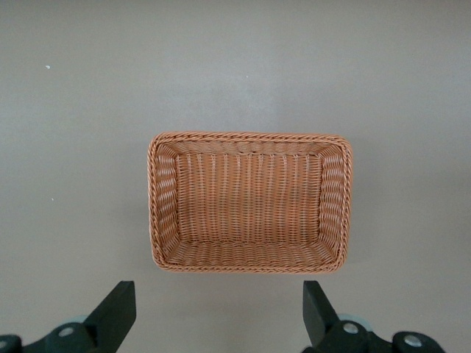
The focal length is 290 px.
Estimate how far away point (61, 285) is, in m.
0.568
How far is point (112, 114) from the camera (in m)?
0.523
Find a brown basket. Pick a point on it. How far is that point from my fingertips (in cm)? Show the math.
Where the fingertips would meet: pixel (219, 287), depth ≈ 16.4 cm
Brown basket: pixel (243, 201), depth ≈ 54.4 cm
Forward = object depth − fingertip depth = 54.4 − 16.4 = 38.0 cm
Right of the fingertips ≈ 2.1 cm
Down from the fingertips ≈ -2.0 cm
Total distance = √(forward² + right² + down²) = √(38.0² + 2.1² + (-2.0)²) = 38.1 cm
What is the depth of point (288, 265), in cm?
50.3
